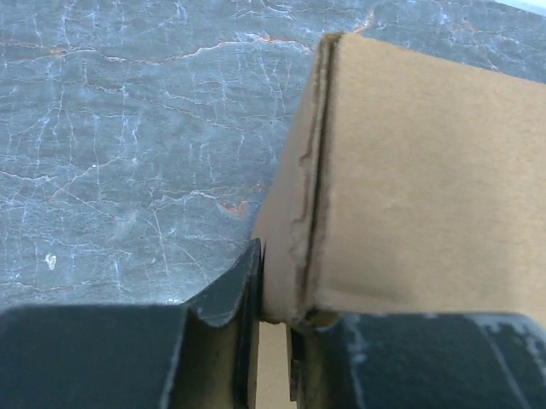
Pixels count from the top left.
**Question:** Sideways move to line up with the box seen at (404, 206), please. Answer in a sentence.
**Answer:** The side offset from the fingertips to the box seen at (404, 206) works out to 3.1 cm right.

